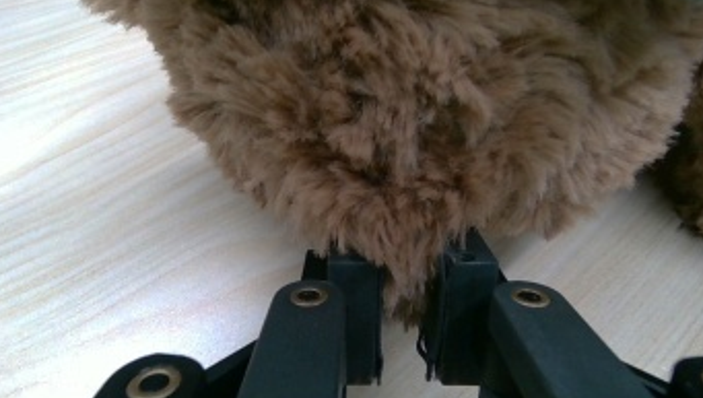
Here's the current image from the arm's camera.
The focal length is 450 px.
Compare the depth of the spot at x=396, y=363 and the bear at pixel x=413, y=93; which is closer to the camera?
Going with the bear at pixel x=413, y=93.
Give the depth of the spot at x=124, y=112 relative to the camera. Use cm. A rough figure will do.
Its depth is about 19 cm.
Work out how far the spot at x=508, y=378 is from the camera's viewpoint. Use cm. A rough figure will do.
I'd say 7 cm.
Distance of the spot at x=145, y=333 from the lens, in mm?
Roughly 125 mm from the viewpoint.
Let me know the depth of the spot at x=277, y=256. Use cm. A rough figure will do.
Looks like 14 cm.
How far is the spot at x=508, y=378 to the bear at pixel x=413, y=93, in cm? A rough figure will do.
I get 5 cm.
